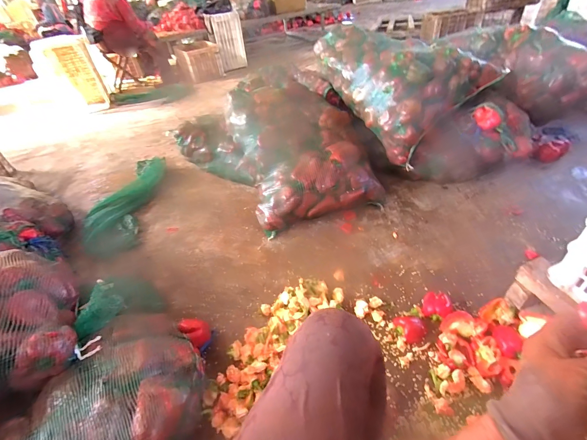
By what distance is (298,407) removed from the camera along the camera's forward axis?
303mm

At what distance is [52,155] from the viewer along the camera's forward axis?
6.368 feet

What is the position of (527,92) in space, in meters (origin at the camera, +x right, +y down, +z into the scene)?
(0.964, -0.528, 1.196)

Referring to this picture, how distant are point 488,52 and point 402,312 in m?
1.203

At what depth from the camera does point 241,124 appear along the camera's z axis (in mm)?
1275

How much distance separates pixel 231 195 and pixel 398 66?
89.3 centimetres

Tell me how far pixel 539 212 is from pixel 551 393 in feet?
3.820

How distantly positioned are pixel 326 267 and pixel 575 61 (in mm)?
1190

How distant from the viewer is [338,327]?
0.329 m

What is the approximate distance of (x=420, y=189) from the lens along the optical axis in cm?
131.4

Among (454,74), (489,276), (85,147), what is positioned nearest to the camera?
(489,276)

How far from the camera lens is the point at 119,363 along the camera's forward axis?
58.1cm

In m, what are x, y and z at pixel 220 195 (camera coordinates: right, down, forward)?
(-0.354, -0.117, 1.404)

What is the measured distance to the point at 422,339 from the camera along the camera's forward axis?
2.568ft

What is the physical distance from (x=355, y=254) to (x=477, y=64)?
0.854 m

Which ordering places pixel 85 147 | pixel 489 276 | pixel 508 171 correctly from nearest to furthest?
pixel 489 276, pixel 508 171, pixel 85 147

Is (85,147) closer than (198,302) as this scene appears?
No

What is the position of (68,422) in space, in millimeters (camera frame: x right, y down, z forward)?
(-407, 366, 523)

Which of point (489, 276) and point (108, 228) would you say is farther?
point (108, 228)

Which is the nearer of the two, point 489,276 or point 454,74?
point 489,276

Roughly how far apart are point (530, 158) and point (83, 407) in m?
1.914

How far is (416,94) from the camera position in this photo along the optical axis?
3.742 ft

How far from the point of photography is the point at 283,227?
112.4 cm
